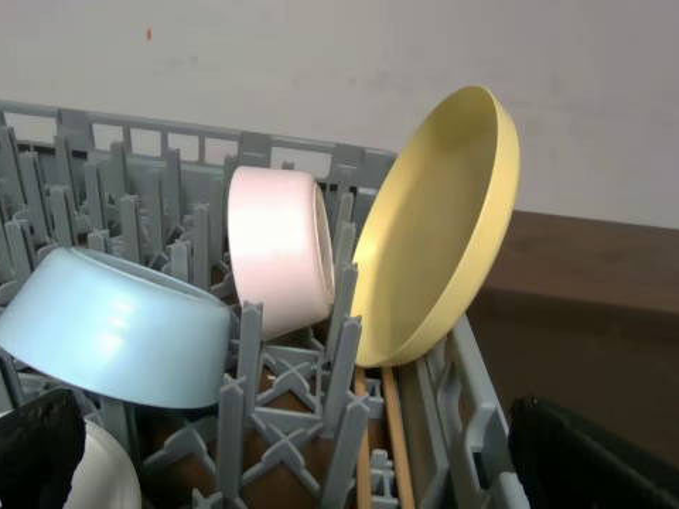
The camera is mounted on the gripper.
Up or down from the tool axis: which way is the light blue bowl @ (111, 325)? down
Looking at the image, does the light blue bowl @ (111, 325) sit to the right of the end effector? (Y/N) N
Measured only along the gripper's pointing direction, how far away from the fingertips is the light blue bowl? 8.9 centimetres
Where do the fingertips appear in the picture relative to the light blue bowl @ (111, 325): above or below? below
